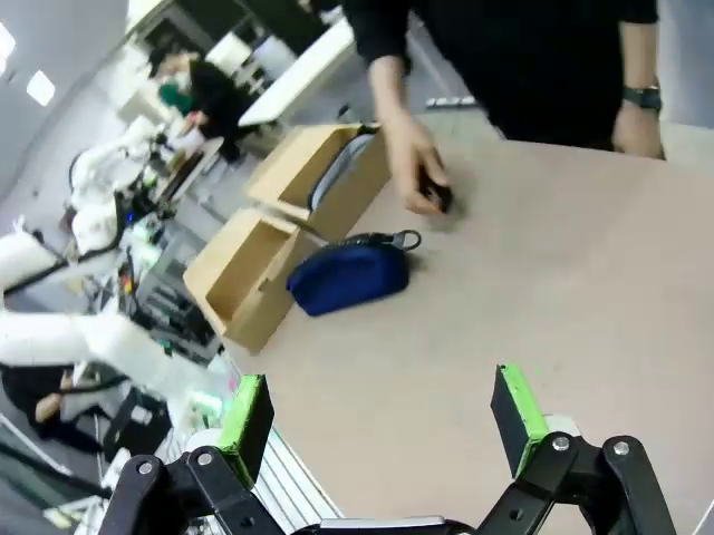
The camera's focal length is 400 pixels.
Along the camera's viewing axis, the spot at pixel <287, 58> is 509.9 cm out.
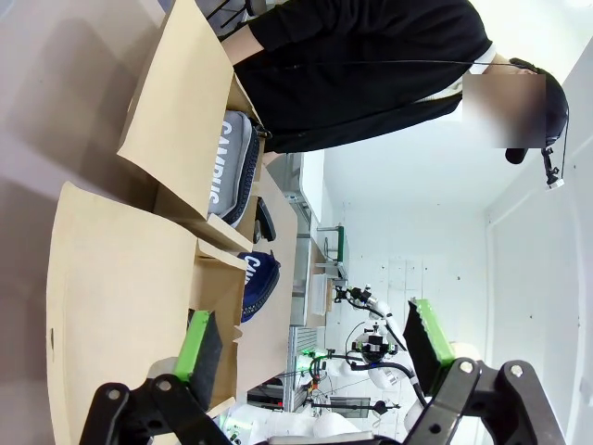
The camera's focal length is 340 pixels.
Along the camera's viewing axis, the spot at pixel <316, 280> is 223.8 cm out.
